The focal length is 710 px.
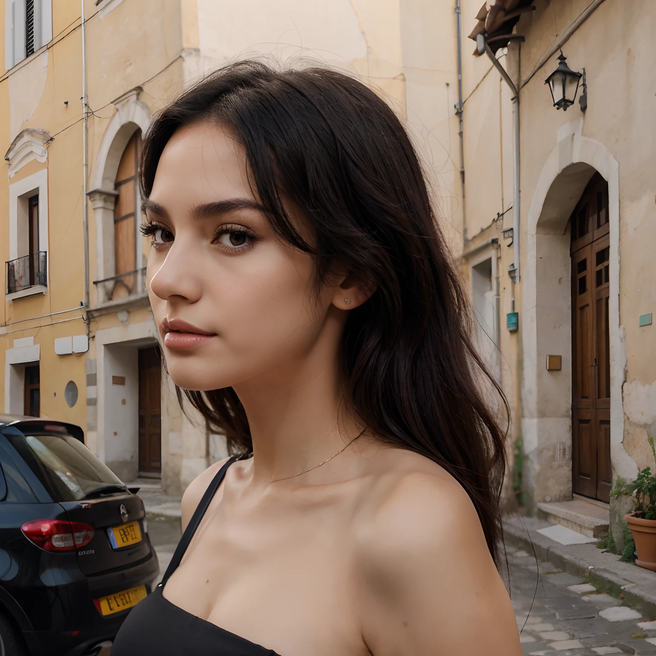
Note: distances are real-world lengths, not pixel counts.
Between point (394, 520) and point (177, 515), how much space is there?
813 centimetres

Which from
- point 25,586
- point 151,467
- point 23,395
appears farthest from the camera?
point 23,395

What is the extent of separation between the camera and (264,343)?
1.09 meters

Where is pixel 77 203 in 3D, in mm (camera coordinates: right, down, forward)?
(-4559, -2262, 12914)

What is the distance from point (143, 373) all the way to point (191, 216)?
11.8 m

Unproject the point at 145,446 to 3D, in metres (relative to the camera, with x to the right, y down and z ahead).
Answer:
(-3.16, 2.06, 12.34)

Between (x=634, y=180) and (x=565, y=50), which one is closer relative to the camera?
(x=634, y=180)

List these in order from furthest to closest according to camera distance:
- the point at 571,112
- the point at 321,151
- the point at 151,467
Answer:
the point at 151,467
the point at 571,112
the point at 321,151

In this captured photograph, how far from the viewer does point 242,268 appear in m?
1.07

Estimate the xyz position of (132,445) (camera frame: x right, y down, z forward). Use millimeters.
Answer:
(-3391, 2042, 12336)

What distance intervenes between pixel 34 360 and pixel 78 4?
6.71 metres

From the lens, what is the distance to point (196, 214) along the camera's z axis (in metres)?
1.10

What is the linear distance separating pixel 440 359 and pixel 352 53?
11.1 metres

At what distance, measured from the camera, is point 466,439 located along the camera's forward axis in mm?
1181

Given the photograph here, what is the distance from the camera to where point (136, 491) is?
409 centimetres

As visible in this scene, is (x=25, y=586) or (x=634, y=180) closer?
(x=25, y=586)

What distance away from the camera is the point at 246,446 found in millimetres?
1669

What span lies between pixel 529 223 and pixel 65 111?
9.51m

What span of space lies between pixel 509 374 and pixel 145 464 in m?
7.06

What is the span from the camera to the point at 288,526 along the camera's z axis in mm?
1164

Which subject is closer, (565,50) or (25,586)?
(25,586)

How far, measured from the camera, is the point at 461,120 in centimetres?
1055

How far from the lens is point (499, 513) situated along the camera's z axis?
49.5 inches
